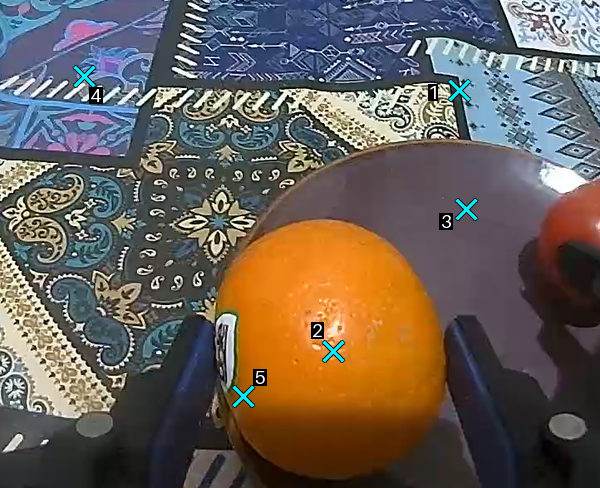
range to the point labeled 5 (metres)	0.103
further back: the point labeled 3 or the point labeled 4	point labeled 4
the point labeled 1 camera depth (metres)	0.255
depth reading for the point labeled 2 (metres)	0.097
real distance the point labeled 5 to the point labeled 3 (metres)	0.136
